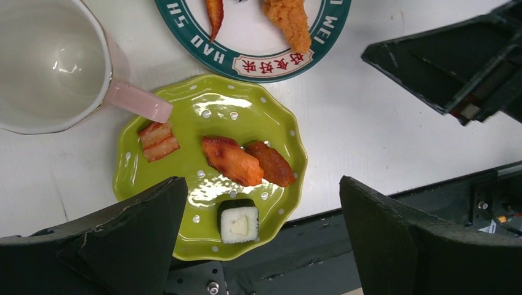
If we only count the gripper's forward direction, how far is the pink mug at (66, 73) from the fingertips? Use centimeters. about 11.4 cm
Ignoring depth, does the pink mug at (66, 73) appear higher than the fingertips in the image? yes
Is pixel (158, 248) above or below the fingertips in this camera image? below
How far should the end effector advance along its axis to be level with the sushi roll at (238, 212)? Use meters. about 0.046 m
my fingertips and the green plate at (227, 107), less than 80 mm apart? no
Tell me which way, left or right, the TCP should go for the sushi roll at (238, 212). left
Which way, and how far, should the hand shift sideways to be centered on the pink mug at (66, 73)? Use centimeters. left: 17.0 cm
